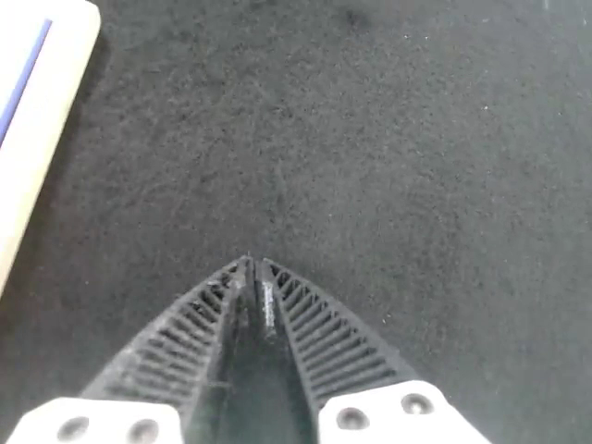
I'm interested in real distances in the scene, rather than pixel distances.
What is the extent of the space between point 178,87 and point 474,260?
0.130m

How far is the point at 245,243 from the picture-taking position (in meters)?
0.142

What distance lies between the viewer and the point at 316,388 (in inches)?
3.32

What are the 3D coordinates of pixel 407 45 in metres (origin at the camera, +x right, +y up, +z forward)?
(0.051, 0.074, 0.184)

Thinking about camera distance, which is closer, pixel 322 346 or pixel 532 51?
pixel 322 346

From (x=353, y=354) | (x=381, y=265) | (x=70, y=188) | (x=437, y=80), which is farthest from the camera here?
(x=437, y=80)

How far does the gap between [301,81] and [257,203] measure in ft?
0.174

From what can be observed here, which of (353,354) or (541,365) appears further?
(541,365)

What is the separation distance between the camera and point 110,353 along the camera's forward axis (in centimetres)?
12.3

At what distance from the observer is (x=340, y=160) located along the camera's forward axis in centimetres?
16.0

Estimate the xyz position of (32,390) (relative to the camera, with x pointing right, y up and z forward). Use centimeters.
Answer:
(-7.1, -4.8, 11.6)

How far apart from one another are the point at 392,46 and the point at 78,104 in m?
0.126

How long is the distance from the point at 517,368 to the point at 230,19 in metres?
0.173

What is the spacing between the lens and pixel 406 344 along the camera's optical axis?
0.497 ft

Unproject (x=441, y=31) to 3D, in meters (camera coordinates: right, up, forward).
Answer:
(0.068, 0.083, 0.191)

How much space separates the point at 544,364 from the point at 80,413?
16.8 cm

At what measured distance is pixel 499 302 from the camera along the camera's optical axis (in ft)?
0.549

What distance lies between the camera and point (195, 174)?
0.143m

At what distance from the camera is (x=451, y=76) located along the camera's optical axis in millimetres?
187

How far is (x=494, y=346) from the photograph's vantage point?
162 mm

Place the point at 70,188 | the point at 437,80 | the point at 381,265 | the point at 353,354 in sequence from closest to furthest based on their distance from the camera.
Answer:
1. the point at 353,354
2. the point at 70,188
3. the point at 381,265
4. the point at 437,80

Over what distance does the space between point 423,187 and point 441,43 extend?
71 millimetres

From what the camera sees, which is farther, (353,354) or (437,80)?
(437,80)
